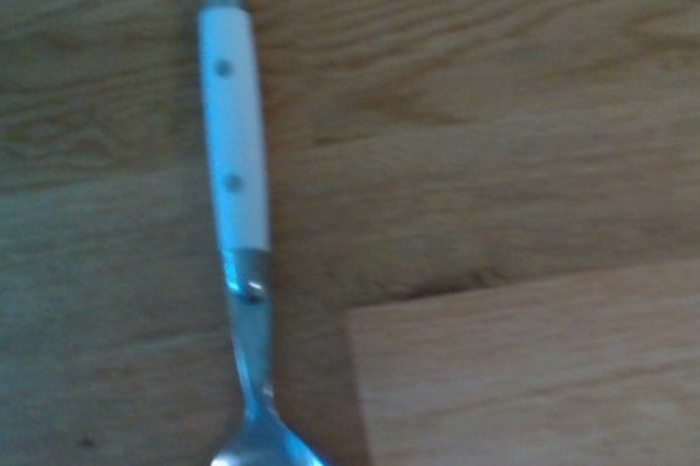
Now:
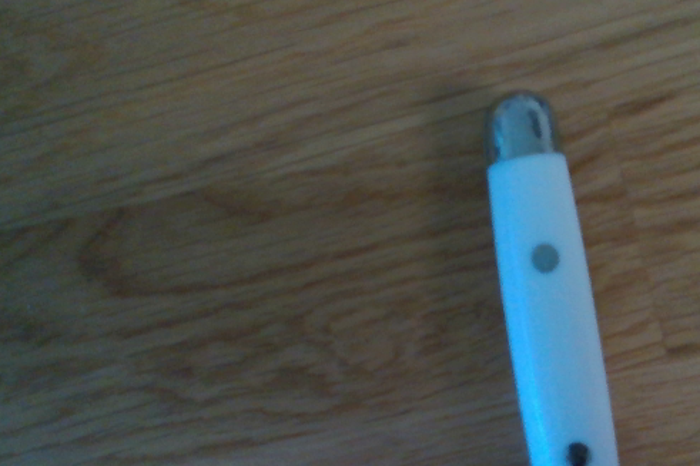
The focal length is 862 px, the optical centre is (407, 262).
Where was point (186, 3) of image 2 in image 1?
out of view
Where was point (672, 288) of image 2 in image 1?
[320, 103]
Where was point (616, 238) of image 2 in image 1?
[290, 71]
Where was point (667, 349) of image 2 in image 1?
[315, 140]
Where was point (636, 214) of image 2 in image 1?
[303, 57]
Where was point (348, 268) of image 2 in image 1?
[126, 83]
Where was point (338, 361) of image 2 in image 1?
[115, 138]
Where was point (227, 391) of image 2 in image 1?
[48, 153]
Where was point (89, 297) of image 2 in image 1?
out of view
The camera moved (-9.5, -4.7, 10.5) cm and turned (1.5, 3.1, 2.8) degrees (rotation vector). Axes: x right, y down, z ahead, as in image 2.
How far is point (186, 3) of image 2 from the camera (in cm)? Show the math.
Match in image 1: out of view, so can't triangulate
Depth by eye ≈ 17.8 cm
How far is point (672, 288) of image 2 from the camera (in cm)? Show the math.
Match in image 1: (320, 103)
Lens distortion: small
With the camera's turn undone = (320, 103) rotated by (-1.5, -3.1, -2.8) degrees = (266, 131)
Disparity in x = 266 - 672 = -406 px
Pixels from centre = 266 - 407 = -141 px
Depth = (focal length * move right - pixels from centre * move ahead) / disparity = (862 * (-9.5) - (-141) * 10.5) / (-406) = (-8189 - (-1480.5)) / (-406) = -6708.5 / (-406) = 16.5 cm
